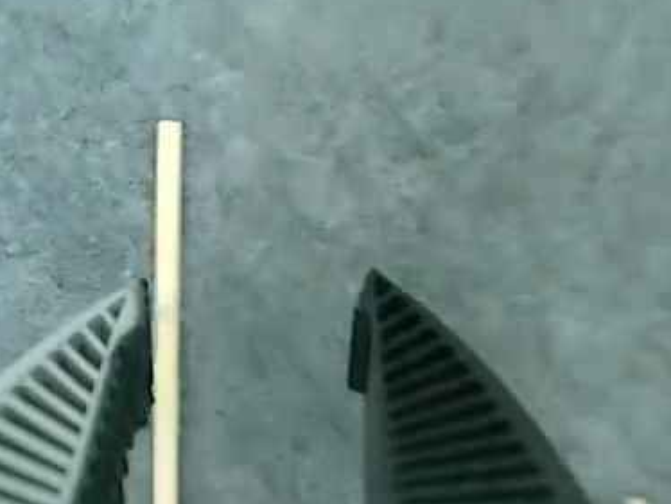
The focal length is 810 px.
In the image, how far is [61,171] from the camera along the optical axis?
0.580 feet

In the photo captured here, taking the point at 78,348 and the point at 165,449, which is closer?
the point at 78,348

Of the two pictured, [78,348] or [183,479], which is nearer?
[78,348]

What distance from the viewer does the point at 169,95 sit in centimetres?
18.5

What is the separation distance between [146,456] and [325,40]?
0.351 ft

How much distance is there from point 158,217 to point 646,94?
133 mm

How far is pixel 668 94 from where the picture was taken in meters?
0.226

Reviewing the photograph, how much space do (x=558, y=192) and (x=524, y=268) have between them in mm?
22

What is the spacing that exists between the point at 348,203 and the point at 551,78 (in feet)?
0.212

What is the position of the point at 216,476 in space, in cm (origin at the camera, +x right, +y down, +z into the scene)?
(-2.7, 5.1, 18.6)

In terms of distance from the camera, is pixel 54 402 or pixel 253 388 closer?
pixel 54 402

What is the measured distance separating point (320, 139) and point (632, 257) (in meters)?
0.088

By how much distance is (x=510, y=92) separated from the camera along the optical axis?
212 mm

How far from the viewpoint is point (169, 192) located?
18.4 centimetres

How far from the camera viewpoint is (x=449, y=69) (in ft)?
0.679

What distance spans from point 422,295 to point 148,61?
0.087 meters

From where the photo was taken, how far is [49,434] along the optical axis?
0.311 feet

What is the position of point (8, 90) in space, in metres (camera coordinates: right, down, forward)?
(-0.073, -0.036, 0.173)

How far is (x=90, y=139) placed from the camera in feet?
0.587

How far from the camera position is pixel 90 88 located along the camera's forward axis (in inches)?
7.05

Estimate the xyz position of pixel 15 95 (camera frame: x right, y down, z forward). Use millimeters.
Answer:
(-72, -35, 174)
